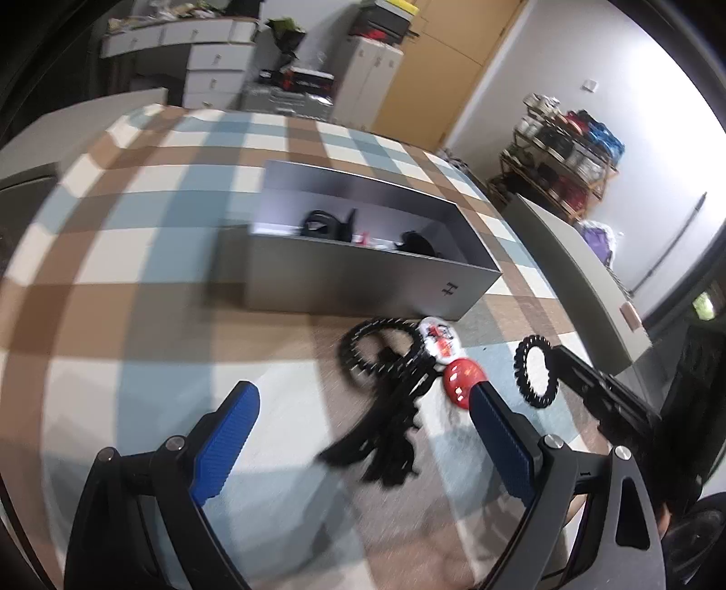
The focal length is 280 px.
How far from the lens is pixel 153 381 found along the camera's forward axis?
0.398 feet

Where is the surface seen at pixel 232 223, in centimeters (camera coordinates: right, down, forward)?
(-11.4, -7.5, 21.6)

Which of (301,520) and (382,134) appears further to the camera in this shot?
(382,134)

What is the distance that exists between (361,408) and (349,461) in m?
0.036

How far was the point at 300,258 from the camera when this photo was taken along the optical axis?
0.148 metres

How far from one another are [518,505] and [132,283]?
12.85 inches

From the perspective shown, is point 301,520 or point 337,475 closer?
point 301,520

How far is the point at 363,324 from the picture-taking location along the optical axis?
0.626ft

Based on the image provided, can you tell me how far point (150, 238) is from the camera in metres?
0.174

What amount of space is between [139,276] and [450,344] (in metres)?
0.244

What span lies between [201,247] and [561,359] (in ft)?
0.919

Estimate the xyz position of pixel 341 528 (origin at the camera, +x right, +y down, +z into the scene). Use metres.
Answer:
(-0.012, 0.114, 0.113)

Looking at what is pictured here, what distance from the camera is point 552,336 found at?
11.70 inches

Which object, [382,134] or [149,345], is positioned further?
[382,134]

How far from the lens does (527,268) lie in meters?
0.385

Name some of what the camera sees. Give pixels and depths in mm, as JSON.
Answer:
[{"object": "grey box", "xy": [363, 277], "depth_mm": 171}]

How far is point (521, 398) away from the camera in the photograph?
21.4 cm

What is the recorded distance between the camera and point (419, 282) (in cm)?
18.4
